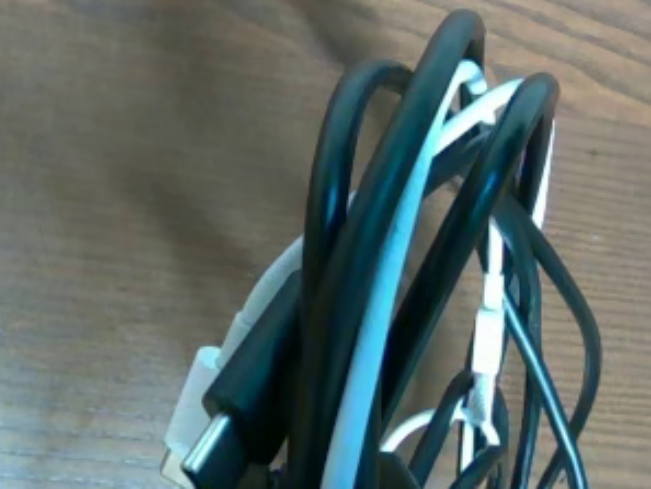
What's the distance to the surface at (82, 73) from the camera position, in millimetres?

237

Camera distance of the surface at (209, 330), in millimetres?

238

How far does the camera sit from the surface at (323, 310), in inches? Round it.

3

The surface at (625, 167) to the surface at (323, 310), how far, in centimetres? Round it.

25

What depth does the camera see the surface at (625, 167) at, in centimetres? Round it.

30

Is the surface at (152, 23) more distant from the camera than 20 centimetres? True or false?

True.

